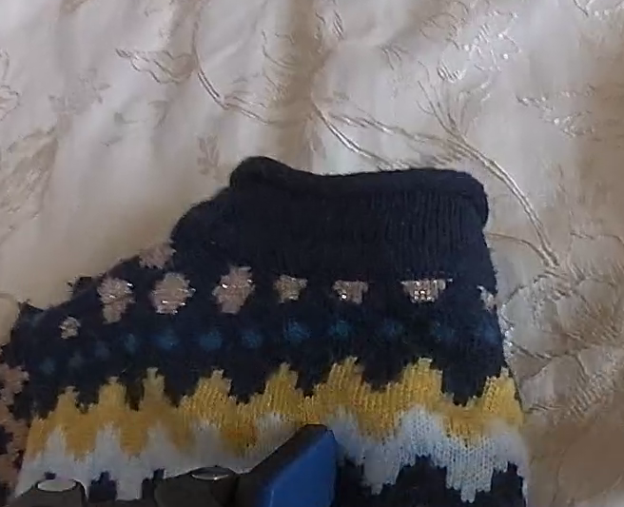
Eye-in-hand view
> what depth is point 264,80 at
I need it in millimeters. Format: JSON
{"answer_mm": 262}
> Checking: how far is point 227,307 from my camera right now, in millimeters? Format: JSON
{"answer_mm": 173}
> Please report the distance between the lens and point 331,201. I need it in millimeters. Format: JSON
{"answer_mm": 169}
